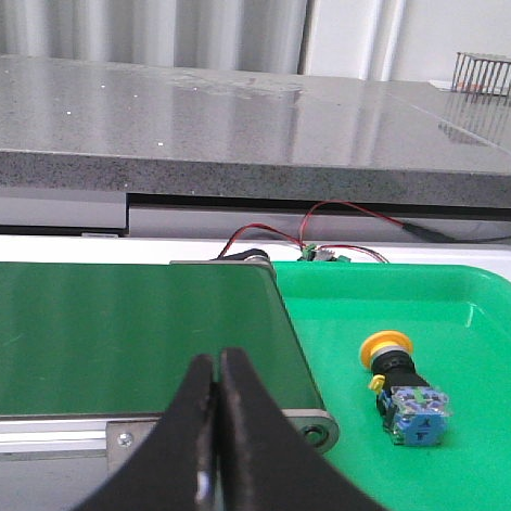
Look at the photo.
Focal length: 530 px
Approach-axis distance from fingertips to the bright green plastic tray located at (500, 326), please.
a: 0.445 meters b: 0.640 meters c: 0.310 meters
c
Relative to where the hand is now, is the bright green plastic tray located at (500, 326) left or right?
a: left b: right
b
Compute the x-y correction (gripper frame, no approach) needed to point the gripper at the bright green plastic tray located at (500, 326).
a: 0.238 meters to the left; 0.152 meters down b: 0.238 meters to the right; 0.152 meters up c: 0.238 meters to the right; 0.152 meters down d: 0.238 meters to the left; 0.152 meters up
c
